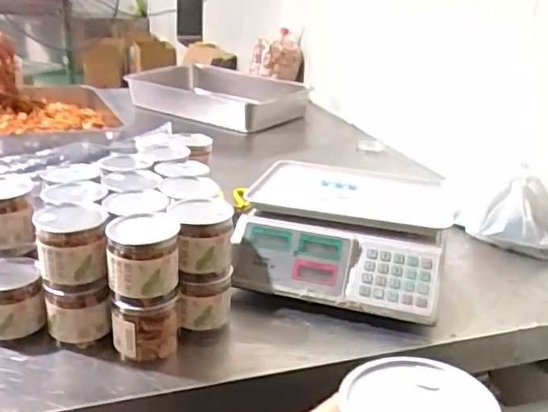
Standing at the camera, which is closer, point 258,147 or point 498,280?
point 498,280

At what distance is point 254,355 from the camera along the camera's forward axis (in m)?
0.76

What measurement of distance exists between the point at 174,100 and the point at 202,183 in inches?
40.42

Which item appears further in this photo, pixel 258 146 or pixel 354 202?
pixel 258 146

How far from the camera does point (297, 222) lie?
36.53 inches

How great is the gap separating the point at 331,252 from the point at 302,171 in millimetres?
248

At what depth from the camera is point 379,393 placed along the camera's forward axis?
34.0cm

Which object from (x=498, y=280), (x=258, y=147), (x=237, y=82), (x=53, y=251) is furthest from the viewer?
(x=237, y=82)

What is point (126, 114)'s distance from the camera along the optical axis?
6.553 ft

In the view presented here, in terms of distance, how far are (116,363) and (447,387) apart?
1.626ft

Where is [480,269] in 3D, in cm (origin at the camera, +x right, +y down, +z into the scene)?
(38.0, 11.7, 105.8)

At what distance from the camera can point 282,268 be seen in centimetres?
87.3

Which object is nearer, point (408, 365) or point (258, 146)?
point (408, 365)

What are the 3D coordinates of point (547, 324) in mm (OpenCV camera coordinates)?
(410, 177, 863)

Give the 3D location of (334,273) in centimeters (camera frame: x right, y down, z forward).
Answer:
(9.0, 10.0, 85.2)

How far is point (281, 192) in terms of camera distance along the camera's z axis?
3.449 feet

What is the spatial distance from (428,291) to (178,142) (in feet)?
1.73

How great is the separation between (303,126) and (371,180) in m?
0.86

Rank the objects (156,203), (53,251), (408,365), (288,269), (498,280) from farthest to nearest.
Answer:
(498,280), (288,269), (156,203), (53,251), (408,365)

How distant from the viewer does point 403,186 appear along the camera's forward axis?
1.04m

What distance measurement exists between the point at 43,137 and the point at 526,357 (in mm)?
1061

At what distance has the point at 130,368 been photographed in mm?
717

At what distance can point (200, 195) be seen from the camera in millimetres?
811
